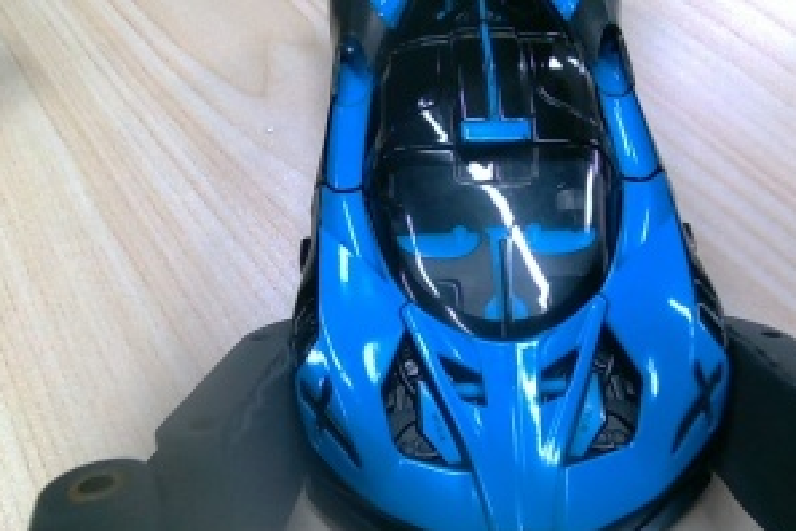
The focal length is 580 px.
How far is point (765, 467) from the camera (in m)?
0.074
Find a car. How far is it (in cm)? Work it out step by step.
Position in the image: (507, 341)
Edges: (301, 290), (711, 290)
Size in the image = 711 - 301 = 410 px
Physical size: about 5.7 cm
Distance from the camera = focal length * physical size / size in the image = 580 * 5.7 / 410 = 8.1 cm
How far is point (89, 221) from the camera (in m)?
0.133
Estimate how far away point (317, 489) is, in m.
0.087
